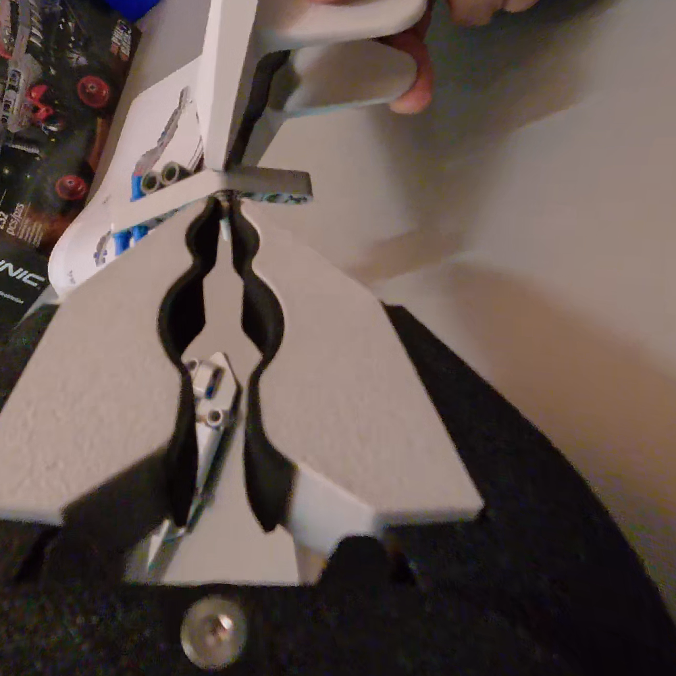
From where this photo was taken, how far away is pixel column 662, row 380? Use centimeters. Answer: 15.5
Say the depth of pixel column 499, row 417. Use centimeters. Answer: 8.5
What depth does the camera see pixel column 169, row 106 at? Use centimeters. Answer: 37.2
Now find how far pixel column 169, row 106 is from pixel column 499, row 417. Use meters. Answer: 0.374
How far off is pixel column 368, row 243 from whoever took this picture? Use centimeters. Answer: 21.9
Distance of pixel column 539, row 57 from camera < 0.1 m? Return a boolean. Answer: False
